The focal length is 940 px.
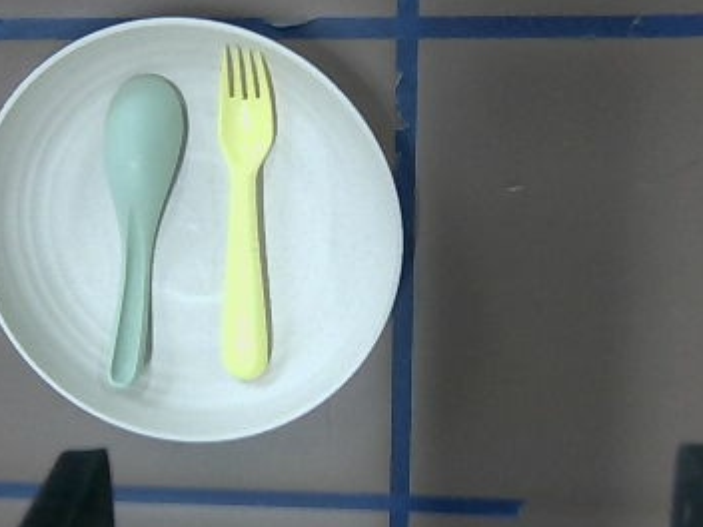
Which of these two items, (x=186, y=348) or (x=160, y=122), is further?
(x=186, y=348)

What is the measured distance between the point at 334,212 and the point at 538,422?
0.146m

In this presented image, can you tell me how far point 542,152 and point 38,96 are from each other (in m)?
0.231

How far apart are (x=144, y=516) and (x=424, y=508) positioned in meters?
0.148

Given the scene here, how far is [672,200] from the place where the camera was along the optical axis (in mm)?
434

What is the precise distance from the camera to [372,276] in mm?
444

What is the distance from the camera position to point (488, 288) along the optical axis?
0.451m

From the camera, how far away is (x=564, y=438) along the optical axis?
469mm

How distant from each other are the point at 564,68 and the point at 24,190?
0.256m

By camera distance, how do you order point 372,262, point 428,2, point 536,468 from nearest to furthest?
point 428,2, point 372,262, point 536,468

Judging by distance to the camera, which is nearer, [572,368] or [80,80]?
[80,80]

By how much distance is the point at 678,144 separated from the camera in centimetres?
42.6

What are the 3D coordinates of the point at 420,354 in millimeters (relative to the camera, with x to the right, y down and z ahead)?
(34, 45, 462)

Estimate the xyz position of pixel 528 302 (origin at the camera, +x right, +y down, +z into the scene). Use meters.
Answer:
(0.085, 0.019, 0.451)

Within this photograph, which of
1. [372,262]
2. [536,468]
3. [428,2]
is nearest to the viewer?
[428,2]

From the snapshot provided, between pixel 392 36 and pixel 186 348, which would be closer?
pixel 392 36

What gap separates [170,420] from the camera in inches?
18.07

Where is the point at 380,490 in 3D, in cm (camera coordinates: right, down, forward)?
(1.5, 11.6, 48.3)

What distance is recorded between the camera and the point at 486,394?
1.527 ft

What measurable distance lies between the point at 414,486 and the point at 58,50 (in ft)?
0.908

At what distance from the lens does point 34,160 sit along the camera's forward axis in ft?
1.425

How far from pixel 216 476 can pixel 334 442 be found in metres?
0.065

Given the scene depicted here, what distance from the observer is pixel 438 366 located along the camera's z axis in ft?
1.520
